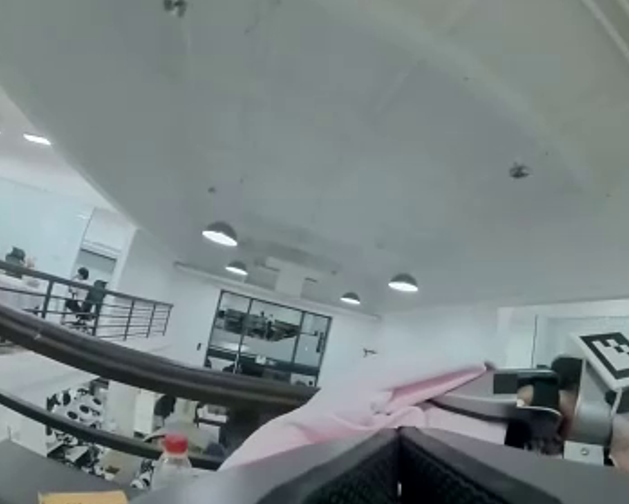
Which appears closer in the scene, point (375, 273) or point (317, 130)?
point (317, 130)

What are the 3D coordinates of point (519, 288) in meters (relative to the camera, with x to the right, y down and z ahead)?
(3.112, 0.499, 3.366)

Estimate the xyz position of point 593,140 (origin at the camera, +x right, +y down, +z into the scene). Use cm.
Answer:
(269.5, -128.7, 177.2)

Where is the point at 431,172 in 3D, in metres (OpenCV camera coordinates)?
(1.420, -1.045, 3.183)

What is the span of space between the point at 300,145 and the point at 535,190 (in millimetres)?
3060

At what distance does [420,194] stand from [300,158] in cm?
170.5

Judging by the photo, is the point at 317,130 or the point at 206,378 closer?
the point at 206,378

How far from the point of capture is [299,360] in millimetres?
6783

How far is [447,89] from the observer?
2192 millimetres

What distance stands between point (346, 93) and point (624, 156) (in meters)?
3.090

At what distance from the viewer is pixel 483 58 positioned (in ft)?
5.888

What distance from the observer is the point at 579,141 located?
1883 mm

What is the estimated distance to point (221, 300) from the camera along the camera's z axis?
7168 millimetres

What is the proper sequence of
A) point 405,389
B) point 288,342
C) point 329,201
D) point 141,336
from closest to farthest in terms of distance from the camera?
point 405,389 → point 329,201 → point 141,336 → point 288,342

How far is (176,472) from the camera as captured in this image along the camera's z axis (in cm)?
31.1

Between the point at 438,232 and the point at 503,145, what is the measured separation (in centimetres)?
193.8

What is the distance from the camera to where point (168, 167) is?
4.308 metres

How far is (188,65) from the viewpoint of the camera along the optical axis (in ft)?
9.119

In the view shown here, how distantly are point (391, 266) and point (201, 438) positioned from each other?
603.9cm

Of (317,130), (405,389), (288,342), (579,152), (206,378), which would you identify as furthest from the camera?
(288,342)

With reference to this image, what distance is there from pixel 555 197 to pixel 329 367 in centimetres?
606.8

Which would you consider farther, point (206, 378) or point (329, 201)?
point (329, 201)

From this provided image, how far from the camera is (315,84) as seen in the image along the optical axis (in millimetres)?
2688
